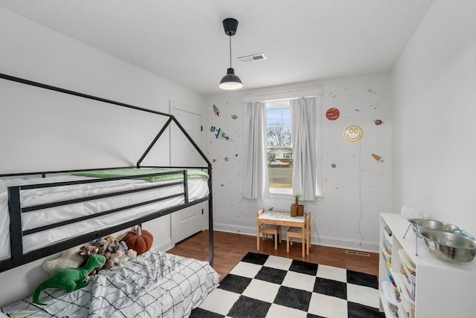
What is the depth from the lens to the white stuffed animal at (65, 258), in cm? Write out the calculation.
Edge pixels: (42, 268), (81, 256)
Physical size across the line of sight ≈ 35.5 cm
Size in the image = √((81 - 42)² + (268 - 256)²) = 41 px
Focal length ≈ 240 px
Depth = focal length · physical size / size in the image = 240 · 35.5 / 41 = 207.8 cm
